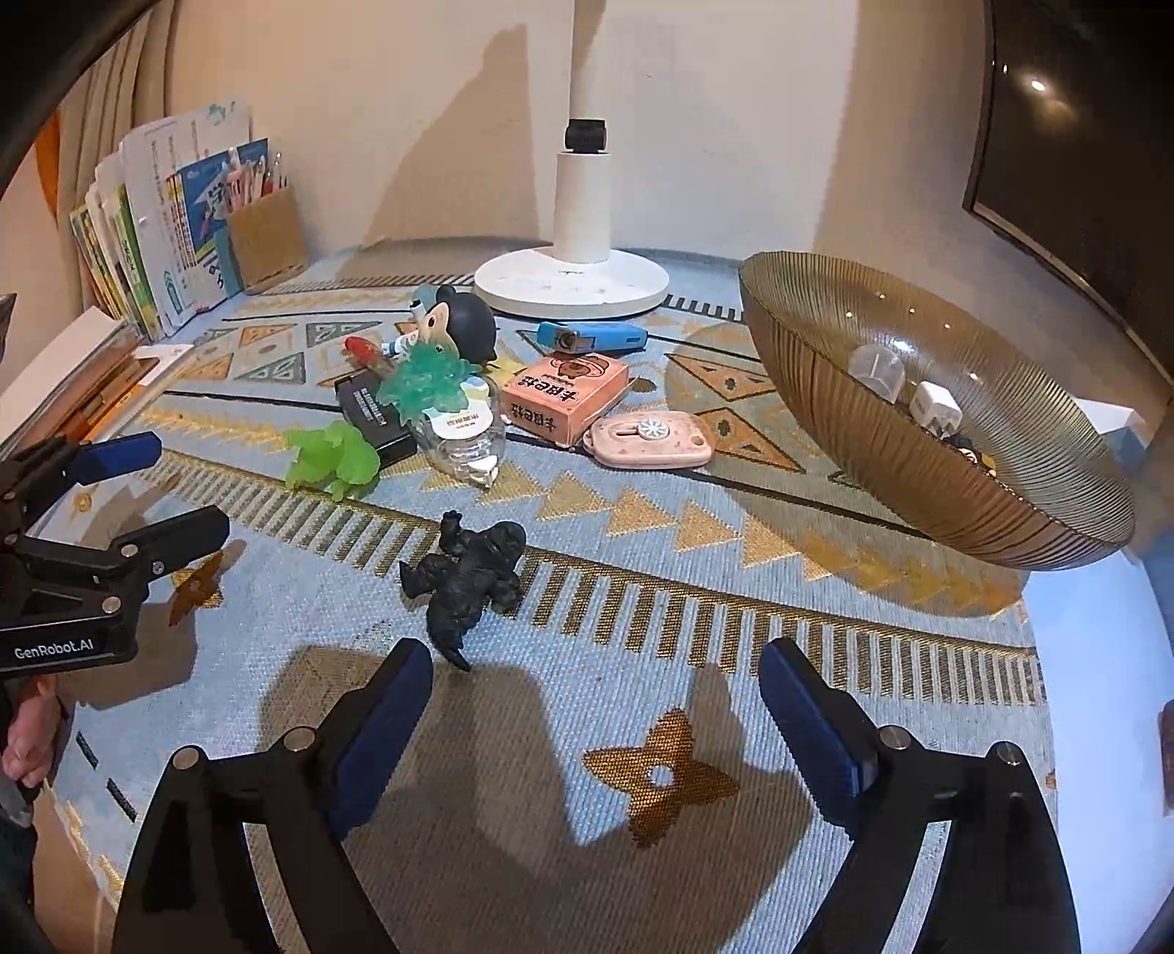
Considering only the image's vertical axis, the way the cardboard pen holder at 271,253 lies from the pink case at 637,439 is up.
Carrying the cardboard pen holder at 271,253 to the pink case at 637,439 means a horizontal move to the right in the frame.
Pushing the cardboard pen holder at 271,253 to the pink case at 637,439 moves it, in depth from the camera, closer
